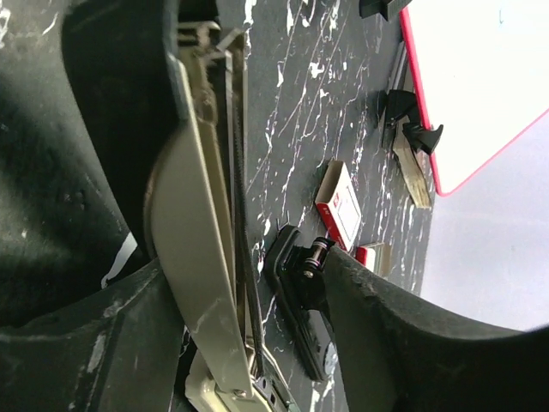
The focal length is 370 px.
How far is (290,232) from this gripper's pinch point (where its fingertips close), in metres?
0.08

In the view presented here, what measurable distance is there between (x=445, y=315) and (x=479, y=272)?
805 mm

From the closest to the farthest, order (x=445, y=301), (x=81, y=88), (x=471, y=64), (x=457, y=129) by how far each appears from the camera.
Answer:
1. (x=81, y=88)
2. (x=471, y=64)
3. (x=457, y=129)
4. (x=445, y=301)

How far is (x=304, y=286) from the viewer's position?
21.9 cm

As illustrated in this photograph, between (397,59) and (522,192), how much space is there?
53.5 centimetres

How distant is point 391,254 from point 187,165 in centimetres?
46.2

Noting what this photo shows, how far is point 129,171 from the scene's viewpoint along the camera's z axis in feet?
0.26

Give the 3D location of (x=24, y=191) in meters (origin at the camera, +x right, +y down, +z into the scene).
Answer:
(-0.068, -0.004, 0.098)

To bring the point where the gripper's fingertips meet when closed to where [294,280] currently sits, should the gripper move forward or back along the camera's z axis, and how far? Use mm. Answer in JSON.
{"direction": "forward", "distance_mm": 69}

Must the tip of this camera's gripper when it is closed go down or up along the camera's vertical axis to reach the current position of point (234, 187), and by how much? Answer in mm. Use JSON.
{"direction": "up", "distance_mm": 24}

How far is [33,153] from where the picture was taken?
3.89 inches

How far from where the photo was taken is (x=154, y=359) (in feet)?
0.32

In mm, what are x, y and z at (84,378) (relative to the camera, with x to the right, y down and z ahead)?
(-32, 29, 60)

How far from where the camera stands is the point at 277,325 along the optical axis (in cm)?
23.3

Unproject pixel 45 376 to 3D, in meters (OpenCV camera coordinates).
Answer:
(-0.033, 0.024, 0.051)

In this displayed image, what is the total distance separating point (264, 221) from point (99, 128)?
0.458 ft

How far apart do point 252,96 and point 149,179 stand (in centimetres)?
11.7

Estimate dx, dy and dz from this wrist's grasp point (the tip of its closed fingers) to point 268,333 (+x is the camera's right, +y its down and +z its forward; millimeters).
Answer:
(4, 58, 75)

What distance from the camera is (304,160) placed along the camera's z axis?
245mm

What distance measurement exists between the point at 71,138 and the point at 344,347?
0.10 m

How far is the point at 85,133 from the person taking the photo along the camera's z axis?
11.1cm

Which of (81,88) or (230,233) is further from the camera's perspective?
(230,233)

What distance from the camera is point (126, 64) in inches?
2.59

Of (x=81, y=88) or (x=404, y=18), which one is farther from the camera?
(x=404, y=18)

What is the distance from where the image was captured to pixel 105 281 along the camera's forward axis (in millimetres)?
123

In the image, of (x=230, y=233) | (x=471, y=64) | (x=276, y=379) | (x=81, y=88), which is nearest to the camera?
(x=81, y=88)
